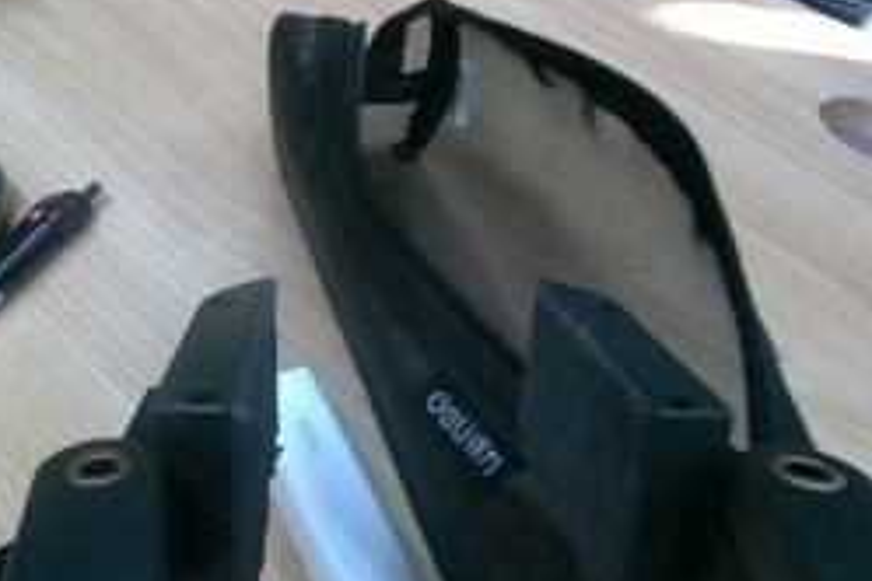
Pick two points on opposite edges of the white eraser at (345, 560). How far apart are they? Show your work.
Physical size ≈ 2.3 cm
Opposite edges: (309, 580), (399, 532)
Size in pixels = √((399 − 309)² + (580 − 532)²) = 102 px
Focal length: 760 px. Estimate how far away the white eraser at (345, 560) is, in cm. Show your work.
Depth = focal length × physical size / size in pixels = 760 × 2.3 / 102 = 17.1 cm
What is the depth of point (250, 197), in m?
0.266
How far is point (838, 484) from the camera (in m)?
0.066
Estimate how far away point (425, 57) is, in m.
0.259
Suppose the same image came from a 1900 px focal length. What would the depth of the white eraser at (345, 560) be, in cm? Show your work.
Depth = focal length × physical size / size in pixels = 1900 × 2.3 / 102 = 42.8 cm
